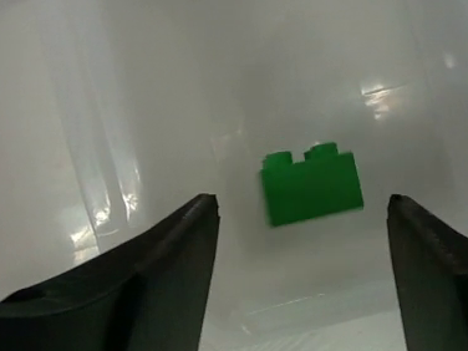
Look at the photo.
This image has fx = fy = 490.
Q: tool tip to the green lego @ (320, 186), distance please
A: 0.039 metres from the fingertips.
